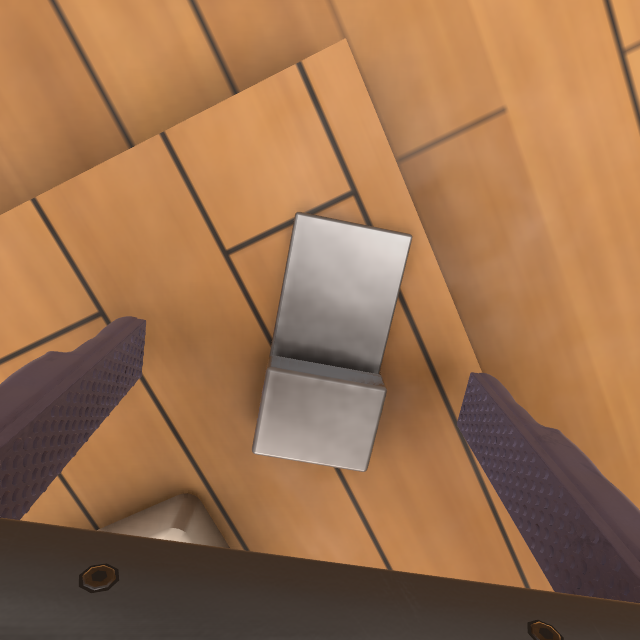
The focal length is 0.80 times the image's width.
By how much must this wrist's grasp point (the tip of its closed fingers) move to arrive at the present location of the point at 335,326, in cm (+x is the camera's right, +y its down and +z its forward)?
(1.2, -1.9, 1.8)

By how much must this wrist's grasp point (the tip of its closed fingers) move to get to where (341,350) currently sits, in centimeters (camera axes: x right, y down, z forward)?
(1.5, -0.8, 2.1)

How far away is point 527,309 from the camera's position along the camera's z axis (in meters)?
0.290

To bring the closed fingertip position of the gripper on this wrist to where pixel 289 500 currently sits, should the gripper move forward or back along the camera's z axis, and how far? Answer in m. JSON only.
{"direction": "forward", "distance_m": 0.044}

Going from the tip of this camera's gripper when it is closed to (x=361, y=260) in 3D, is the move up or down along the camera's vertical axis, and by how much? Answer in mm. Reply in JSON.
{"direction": "up", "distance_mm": 46}

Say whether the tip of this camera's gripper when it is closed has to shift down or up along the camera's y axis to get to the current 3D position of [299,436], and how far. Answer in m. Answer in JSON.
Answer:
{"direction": "down", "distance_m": 0.027}

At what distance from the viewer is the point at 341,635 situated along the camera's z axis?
63mm

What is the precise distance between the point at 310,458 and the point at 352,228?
0.319 feet

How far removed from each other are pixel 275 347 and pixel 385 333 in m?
0.049

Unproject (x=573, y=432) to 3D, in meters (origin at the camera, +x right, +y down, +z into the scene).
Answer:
(0.153, 0.068, 0.312)

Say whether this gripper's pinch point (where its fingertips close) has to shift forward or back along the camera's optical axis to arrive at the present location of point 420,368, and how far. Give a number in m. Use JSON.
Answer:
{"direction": "forward", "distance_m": 0.027}

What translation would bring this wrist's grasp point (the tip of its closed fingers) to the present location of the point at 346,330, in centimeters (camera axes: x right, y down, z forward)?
(1.7, -1.7, 1.8)

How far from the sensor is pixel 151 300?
8.78 inches

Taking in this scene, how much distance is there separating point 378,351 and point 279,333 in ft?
0.145

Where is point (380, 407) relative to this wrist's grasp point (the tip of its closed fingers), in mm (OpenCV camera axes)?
(30, 14, 3)

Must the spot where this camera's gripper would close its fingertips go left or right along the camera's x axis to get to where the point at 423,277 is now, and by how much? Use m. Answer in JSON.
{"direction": "right", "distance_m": 0.050}

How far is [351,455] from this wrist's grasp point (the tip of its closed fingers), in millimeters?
41

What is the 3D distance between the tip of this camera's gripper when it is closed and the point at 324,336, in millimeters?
25

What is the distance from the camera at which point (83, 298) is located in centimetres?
22.2

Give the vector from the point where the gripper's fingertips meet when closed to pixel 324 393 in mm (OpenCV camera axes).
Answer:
(7, 8, 1)
